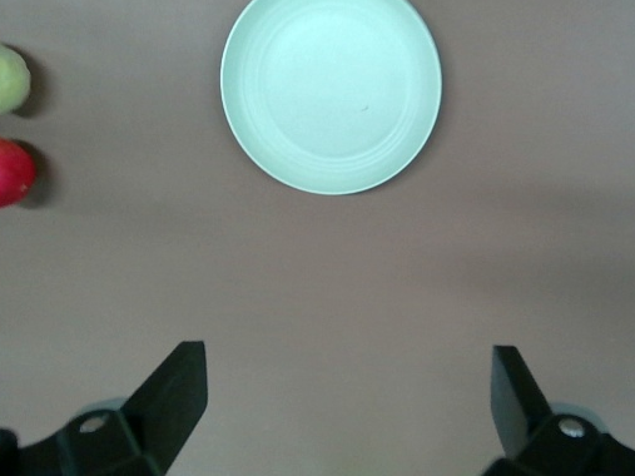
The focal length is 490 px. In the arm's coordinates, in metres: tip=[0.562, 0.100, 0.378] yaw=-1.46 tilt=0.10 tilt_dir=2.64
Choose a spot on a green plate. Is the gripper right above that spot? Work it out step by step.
Green plate: pixel (330, 68)
Going straight down, the gripper lands at: (390, 167)
Offset right in the image ≈ -0.063 m
Offset up in the image ≈ 0.105 m
Image right, in the arm's axes = (cos(yaw), sin(yaw)) = (cos(-1.46), sin(-1.46)) = (0.111, -0.994)
Image up, in the arm's axes = (-sin(yaw), cos(yaw)) = (0.994, 0.111)
Move = offset right × image right + offset up × image up = -0.063 × (0.111, -0.994) + 0.105 × (0.994, 0.111) = (0.097, 0.074) m
Goal = tip + move = (0.562, 0.100) + (0.097, 0.074) = (0.659, 0.174) m
Length of the move = √(0.097² + 0.074²) = 0.122 m
Lined up (within 0.02 m)? 0.122 ≥ 0.02, so no
